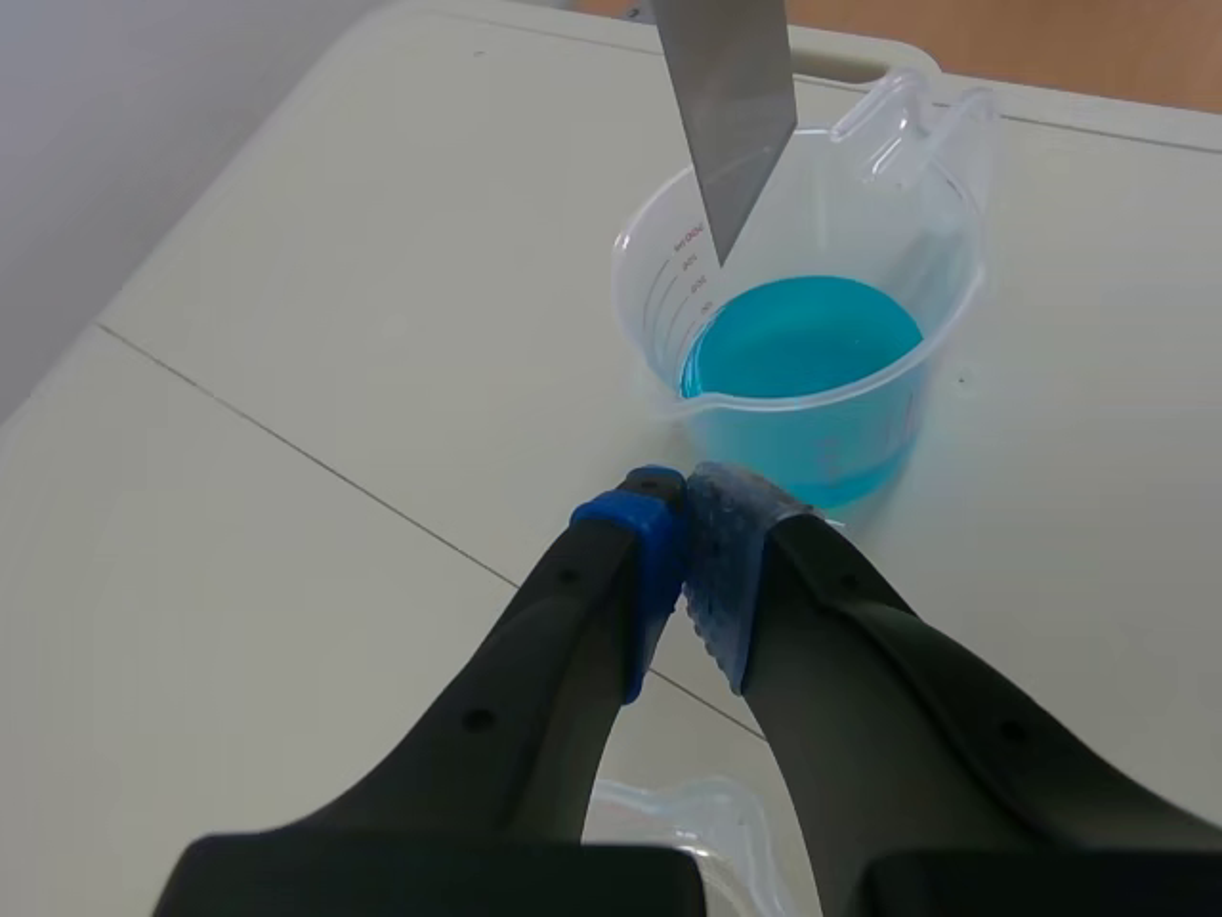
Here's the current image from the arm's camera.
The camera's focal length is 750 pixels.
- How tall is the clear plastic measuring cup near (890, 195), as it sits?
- Its top is 8 centimetres up.
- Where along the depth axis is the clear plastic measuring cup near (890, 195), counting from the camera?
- The camera is 22 centimetres from the clear plastic measuring cup near (890, 195).
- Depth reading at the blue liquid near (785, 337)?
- Roughly 27 centimetres from the viewpoint.
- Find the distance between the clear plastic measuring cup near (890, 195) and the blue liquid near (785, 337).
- 6 centimetres
